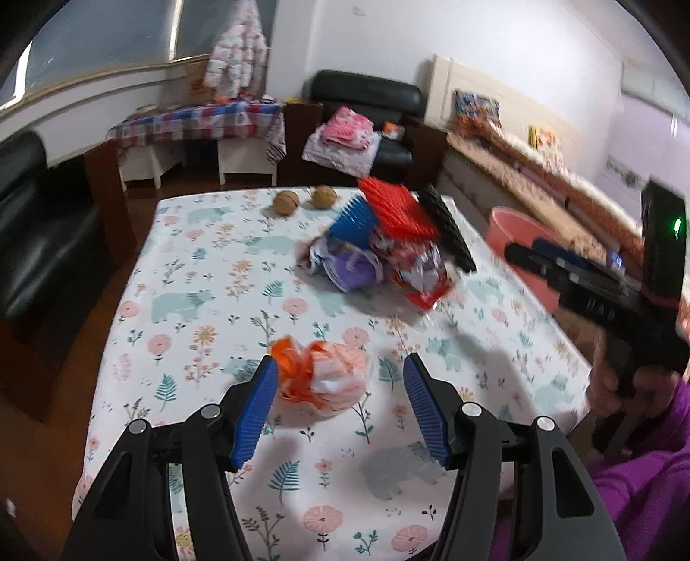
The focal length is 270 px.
Query: the depth at the spot at pixel (x=244, y=320)?
Result: 223 mm
Query: distance the spot at pixel (x=184, y=149) and the spot at pixel (x=320, y=327)
Result: 2196 mm
Query: Please report how much more distance separates the camera from the spot at pixel (x=184, y=149) than from the spot at pixel (x=320, y=327).
Result: 1382 mm
Query: Would you say the spot at pixel (x=372, y=185) sits under 100 mm away from the camera? Reply YES or NO.
Result: NO
Query: Could you estimate how far the spot at pixel (x=338, y=394) is from the camera?
Result: 144 mm
Query: Need depth of the spot at pixel (x=359, y=92) from the camera.
Result: 1460 mm
